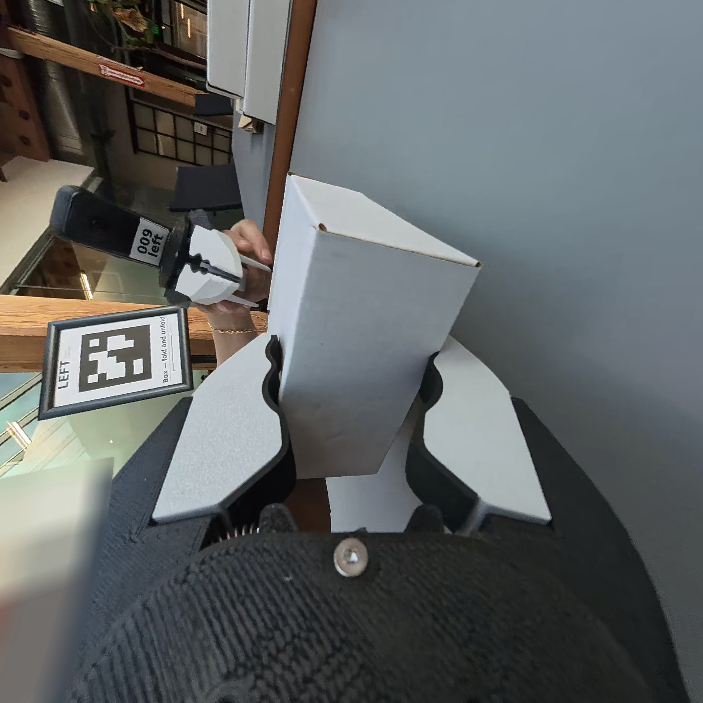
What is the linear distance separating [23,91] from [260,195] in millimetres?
5496

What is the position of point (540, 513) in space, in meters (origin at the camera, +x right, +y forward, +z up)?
(0.038, 0.060, -0.033)

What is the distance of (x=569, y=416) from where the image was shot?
0.398 feet

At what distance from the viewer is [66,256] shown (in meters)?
3.85

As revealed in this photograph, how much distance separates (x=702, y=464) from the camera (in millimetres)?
89

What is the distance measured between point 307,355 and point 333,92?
0.40m

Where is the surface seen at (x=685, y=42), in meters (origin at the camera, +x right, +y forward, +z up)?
(0.105, 0.093, 0.097)

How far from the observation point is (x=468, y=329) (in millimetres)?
169

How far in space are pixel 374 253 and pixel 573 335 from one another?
0.313 feet

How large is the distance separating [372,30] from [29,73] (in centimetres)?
612.5

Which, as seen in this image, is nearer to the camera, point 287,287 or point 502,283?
point 287,287

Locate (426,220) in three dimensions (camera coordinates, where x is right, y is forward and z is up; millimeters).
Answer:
(51, 202, 89)

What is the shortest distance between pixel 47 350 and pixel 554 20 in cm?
99.8

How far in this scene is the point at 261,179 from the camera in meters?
0.64

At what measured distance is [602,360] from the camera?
4.40 inches

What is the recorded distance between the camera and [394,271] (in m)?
0.08

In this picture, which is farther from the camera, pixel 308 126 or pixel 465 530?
pixel 308 126

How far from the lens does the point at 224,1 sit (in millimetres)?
409

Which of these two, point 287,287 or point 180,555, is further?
point 287,287

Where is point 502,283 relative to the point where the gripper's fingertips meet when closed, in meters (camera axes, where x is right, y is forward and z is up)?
(0.076, 0.005, 0.027)

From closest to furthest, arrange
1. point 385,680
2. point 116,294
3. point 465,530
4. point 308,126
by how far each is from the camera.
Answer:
1. point 385,680
2. point 465,530
3. point 308,126
4. point 116,294

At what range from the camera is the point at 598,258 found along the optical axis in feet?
0.37

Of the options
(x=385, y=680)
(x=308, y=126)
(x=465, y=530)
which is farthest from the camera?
(x=308, y=126)

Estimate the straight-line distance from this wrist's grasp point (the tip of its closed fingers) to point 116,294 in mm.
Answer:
3482

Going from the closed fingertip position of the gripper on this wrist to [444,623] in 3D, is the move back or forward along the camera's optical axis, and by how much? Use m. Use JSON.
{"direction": "back", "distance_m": 0.102}

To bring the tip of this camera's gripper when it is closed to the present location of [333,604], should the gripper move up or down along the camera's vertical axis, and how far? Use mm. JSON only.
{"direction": "down", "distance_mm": 46}

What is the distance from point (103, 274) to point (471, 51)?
12.492 feet
